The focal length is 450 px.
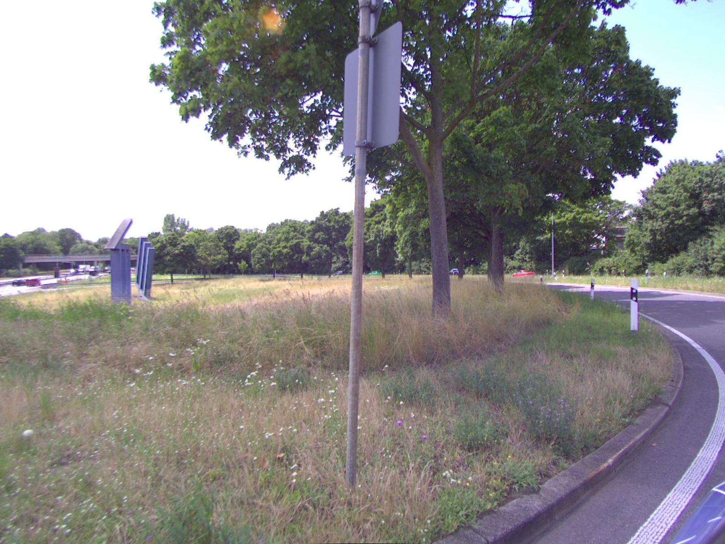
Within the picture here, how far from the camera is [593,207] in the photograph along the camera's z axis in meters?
60.9

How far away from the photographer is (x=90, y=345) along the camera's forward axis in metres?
5.64

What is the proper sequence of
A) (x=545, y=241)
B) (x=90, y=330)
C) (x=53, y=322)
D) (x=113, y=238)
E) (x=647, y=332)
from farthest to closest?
1. (x=545, y=241)
2. (x=113, y=238)
3. (x=647, y=332)
4. (x=53, y=322)
5. (x=90, y=330)

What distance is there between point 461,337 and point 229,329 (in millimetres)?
3701

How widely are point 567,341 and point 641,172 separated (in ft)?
50.0

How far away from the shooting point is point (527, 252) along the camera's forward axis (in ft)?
255

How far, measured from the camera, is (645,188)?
52.3 metres

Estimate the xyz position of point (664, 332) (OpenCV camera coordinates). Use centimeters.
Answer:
(657, 126, 975)

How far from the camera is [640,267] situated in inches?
2040

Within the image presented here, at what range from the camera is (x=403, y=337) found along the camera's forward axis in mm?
7531

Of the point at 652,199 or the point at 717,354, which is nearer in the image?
the point at 717,354

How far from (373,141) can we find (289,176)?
34.8 feet

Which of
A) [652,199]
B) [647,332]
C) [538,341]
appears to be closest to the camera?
[538,341]

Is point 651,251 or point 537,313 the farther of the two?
point 651,251

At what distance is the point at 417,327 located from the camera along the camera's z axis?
640 cm

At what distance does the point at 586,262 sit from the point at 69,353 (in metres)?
66.3

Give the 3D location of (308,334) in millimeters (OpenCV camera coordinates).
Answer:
(-763, 853, 6375)

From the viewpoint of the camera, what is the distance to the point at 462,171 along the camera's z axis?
11249mm

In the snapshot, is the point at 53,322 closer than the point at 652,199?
Yes

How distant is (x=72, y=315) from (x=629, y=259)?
5850 cm

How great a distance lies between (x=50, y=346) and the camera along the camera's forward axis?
4.80 meters

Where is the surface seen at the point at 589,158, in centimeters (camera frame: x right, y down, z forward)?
(756, -362, 1485)

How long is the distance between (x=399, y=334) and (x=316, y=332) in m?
1.23
